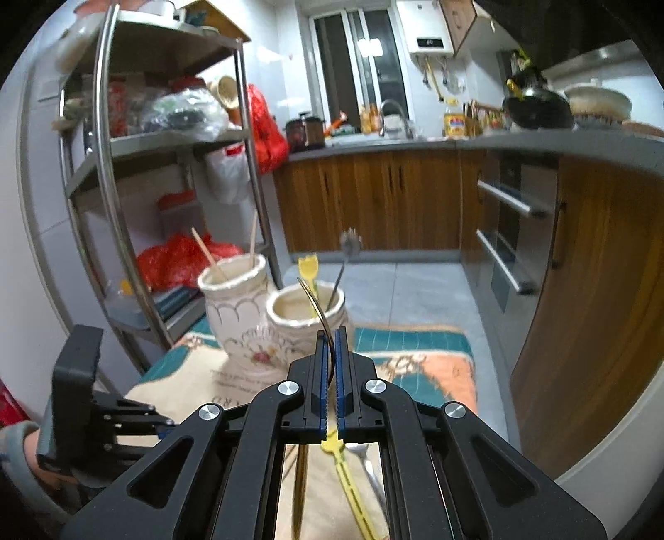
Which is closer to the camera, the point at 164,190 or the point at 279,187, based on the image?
the point at 164,190

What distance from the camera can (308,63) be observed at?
5.149 feet

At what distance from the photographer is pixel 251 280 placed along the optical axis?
0.817ft

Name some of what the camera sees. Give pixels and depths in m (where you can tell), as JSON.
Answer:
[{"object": "gold utensil", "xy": [317, 308]}, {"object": "oven", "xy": [506, 241], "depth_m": 0.699}, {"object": "metal shelf rack", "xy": [108, 175]}, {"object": "holder", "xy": [266, 320], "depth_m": 0.258}]

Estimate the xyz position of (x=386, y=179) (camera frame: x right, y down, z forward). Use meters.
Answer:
(0.326, -0.569, 1.438)

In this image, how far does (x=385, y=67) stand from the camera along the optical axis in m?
1.588

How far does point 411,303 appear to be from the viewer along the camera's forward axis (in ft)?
4.142

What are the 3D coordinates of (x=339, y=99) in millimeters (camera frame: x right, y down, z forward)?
(60, -1500, 1827)

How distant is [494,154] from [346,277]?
1118 millimetres

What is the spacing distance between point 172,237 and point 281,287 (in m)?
0.468

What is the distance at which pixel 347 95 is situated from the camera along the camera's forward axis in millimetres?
1789

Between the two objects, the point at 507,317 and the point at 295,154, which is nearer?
the point at 507,317

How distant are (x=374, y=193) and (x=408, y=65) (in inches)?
46.94

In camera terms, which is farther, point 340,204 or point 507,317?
point 340,204

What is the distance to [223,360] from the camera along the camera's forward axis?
0.325 meters

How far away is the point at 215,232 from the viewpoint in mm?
1106

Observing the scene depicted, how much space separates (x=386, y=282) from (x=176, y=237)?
1.137 m

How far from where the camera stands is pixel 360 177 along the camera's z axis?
1.475m
